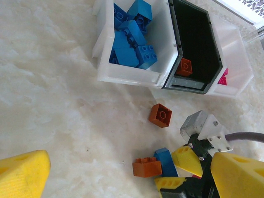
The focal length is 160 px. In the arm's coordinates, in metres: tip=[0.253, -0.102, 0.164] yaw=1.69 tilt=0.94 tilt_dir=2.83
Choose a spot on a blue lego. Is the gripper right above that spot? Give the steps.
Blue lego: pixel (166, 160)
Going straight down, the gripper lands at: (73, 160)
Error right in the picture ~ 0.135 m
Error up in the picture ~ 0.001 m
Picture right, in the arm's axes = (cos(yaw), sin(yaw)) = (cos(1.69), sin(1.69)) = (-0.119, 0.993)
Picture up, in the arm's axes = (-sin(yaw), cos(yaw)) = (-0.993, -0.119)
Move = error right * picture right + error up * picture up = 0.135 * (-0.119, 0.993) + 0.001 * (-0.993, -0.119) = (-0.017, 0.134) m
Goal = tip + move = (0.253, -0.102) + (-0.017, 0.134) = (0.236, 0.032) m
Length of the move = sqrt((-0.017)**2 + 0.134**2) = 0.135 m
Lined up (within 0.02 m)? 0.135 >= 0.02, so no
